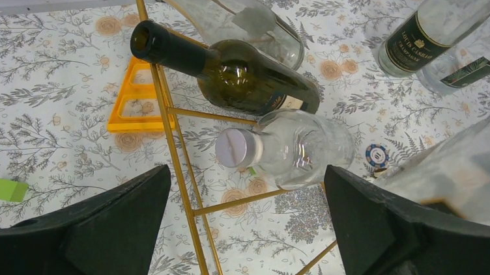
Please check if the fingers are aligned to the dark green wine bottle seen at column 249, row 85 within 2.5 centimeters. Return a boolean. false
How much space is there between your fingertips and the green cube seen at column 8, row 189 in centimetres? 36.8
Estimate how much forward motion is left before the fingertips draw even with the poker chip seen at column 376, row 153. Answer in centimetres. 19.9
Figure out whether the poker chip seen at column 376, row 153 lies left or right of the hand. right
Compute the distance along the gripper's forward axis from the finger tips to the dark green wine bottle seen at column 249, row 85. Answer in centimetres. 13.9
